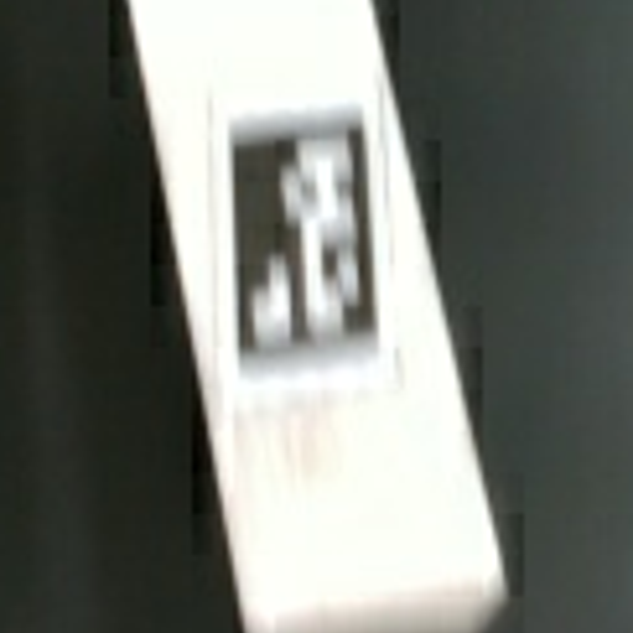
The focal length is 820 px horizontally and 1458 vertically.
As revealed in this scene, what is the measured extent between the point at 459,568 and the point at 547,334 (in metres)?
0.05

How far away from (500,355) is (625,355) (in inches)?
0.93

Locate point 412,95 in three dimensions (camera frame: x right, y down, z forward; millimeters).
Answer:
(19, -24, 160)

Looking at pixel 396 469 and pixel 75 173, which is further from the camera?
pixel 75 173

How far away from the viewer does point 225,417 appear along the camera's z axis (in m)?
0.11

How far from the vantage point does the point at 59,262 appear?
6.15 inches

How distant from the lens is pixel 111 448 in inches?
5.88

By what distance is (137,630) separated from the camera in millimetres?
143

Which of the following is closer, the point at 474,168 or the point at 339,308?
the point at 339,308

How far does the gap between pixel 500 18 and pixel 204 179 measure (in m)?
0.07

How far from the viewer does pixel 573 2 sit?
0.534 feet

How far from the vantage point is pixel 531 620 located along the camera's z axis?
141 mm

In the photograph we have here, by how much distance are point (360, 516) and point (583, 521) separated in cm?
5.4

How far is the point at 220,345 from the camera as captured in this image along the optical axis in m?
0.12

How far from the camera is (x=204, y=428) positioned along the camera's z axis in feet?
0.49

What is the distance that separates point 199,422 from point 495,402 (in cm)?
5.4

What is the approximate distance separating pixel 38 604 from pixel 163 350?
0.03 metres

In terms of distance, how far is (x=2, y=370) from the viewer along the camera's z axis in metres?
0.15

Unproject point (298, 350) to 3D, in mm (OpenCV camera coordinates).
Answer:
(-2, 3, 115)

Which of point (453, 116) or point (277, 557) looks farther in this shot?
point (453, 116)

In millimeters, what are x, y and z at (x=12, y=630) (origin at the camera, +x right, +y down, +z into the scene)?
(-51, 30, 144)
